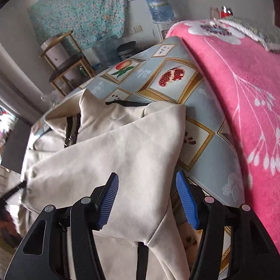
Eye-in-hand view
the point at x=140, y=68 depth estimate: 0.347 m
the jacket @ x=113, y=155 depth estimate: 0.203 m
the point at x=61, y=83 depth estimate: 1.330 m
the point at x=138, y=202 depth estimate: 0.162 m
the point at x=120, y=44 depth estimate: 1.349 m
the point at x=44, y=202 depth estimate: 0.217 m
